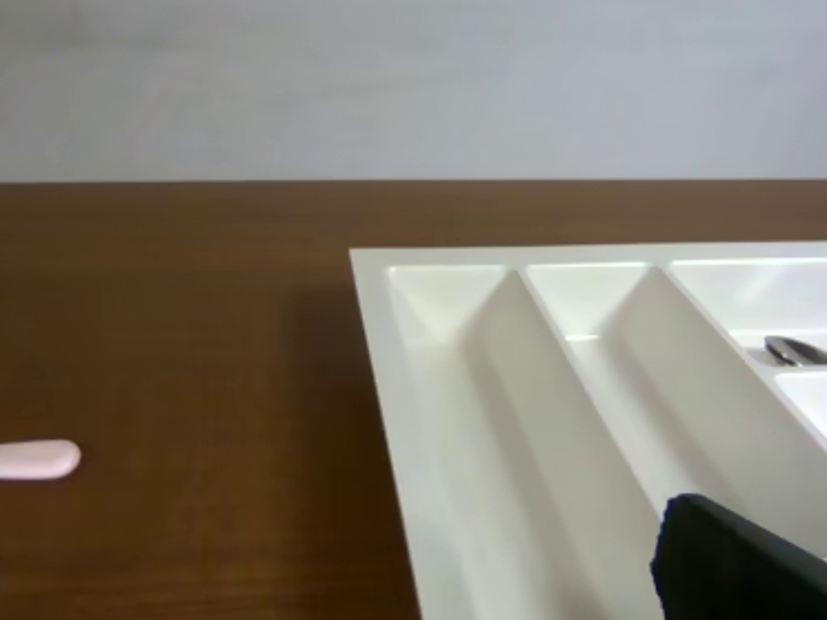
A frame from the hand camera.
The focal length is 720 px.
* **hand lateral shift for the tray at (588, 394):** 0.117 m right
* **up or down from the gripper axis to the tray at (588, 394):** down
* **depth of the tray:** 0.315 m
